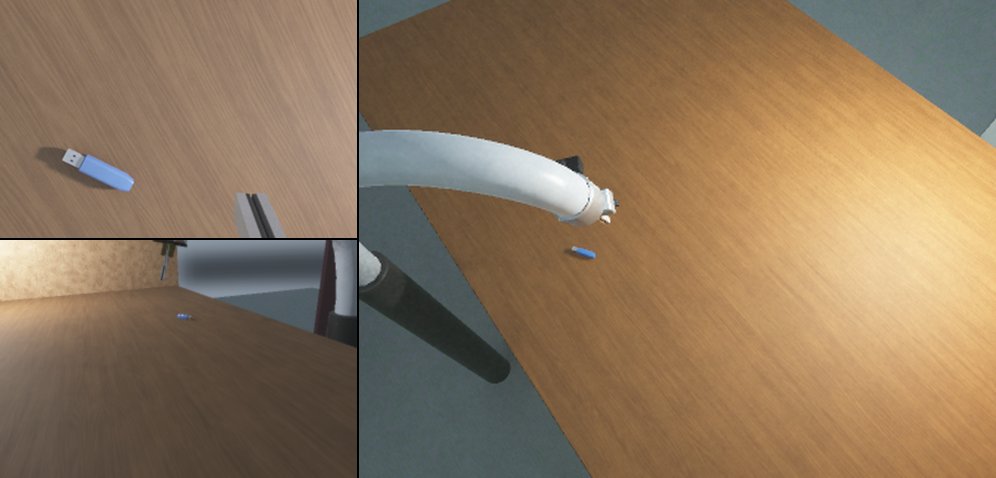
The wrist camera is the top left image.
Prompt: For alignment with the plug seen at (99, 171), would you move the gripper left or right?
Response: left

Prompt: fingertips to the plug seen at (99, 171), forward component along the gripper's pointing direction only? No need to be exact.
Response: approximately 8 centimeters

